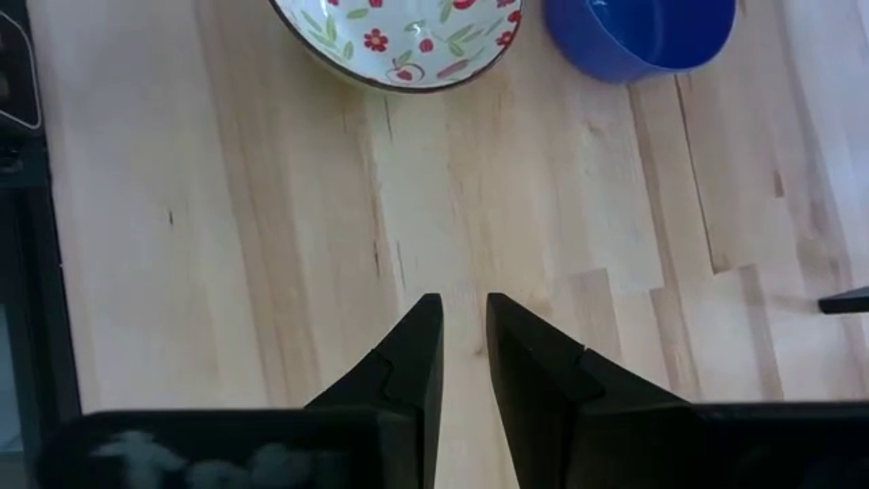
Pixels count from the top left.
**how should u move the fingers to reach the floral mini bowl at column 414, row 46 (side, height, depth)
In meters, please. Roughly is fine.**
0.02 left, 0.07 up, 0.16 forward

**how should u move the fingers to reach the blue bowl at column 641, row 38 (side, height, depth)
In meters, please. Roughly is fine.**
0.13 right, 0.08 up, 0.23 forward

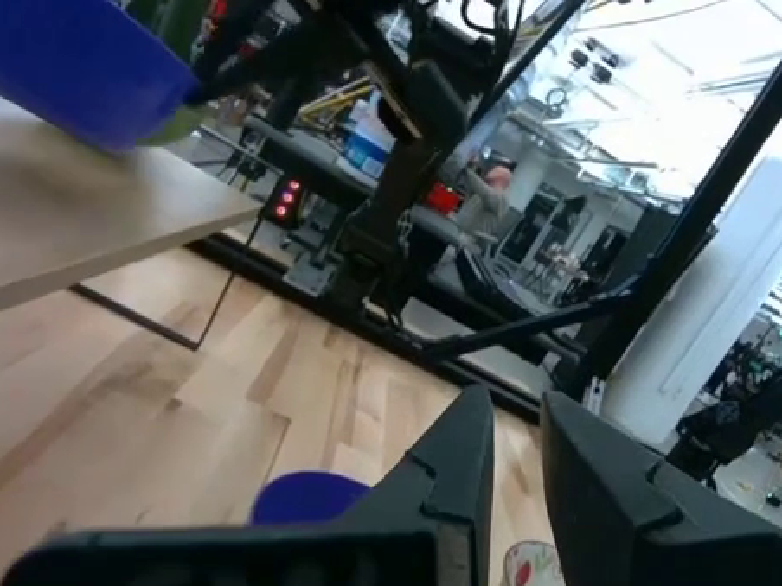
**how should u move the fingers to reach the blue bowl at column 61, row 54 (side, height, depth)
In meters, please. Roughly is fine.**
0.17 left, 0.08 up, 0.13 forward

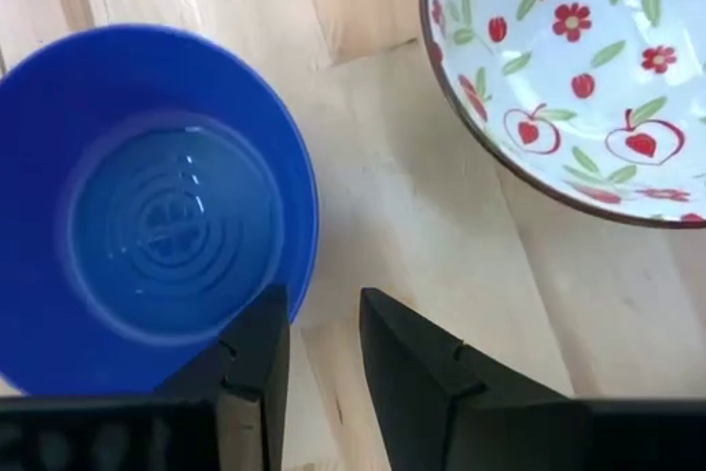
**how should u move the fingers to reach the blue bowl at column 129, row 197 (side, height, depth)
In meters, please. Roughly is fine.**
0.07 left, 0.01 up, 0.08 forward

